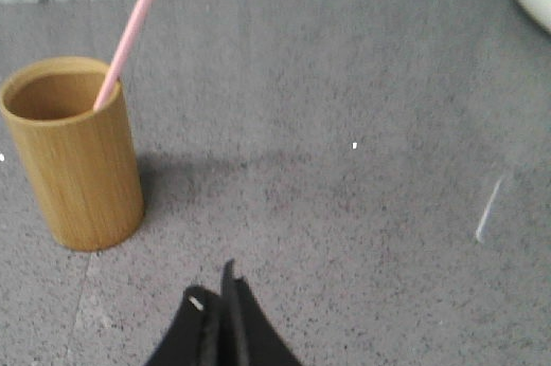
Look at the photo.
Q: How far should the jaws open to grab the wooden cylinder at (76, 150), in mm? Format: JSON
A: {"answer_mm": 77}
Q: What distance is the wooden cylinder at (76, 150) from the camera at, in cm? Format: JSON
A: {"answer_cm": 34.3}
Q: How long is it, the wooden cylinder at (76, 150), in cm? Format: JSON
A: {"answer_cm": 14.9}
